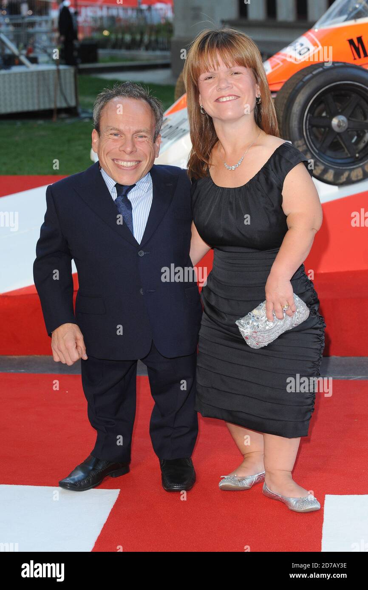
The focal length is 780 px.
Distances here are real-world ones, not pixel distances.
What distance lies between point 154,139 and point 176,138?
2266 mm

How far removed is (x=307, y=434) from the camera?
2.46m

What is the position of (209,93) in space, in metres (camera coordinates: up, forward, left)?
(0.60, 2.35, -0.08)

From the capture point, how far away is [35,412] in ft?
11.1

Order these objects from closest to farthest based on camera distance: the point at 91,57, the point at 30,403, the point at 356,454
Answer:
the point at 356,454 → the point at 30,403 → the point at 91,57

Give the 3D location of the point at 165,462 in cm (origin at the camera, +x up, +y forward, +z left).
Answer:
(-59, 273, 7)

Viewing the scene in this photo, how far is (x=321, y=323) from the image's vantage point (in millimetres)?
2496

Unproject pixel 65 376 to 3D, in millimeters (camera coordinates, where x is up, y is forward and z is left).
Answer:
(-397, 3801, 574)

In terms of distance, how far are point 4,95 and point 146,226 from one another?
937 centimetres

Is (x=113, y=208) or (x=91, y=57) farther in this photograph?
(x=91, y=57)

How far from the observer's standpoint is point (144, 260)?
8.14 ft

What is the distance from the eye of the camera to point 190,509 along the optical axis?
256 cm

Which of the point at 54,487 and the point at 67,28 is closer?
the point at 54,487

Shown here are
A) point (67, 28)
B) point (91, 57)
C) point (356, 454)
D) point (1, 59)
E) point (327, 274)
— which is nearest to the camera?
point (356, 454)

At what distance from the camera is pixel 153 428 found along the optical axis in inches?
108

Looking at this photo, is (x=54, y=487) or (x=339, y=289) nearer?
(x=54, y=487)

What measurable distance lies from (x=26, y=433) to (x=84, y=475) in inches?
22.1

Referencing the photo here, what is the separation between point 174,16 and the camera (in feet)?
57.0

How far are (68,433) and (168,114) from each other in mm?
2712

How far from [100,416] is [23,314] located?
57.4 inches

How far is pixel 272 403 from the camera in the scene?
244 cm

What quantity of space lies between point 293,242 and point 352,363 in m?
1.71

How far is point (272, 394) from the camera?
2432 mm
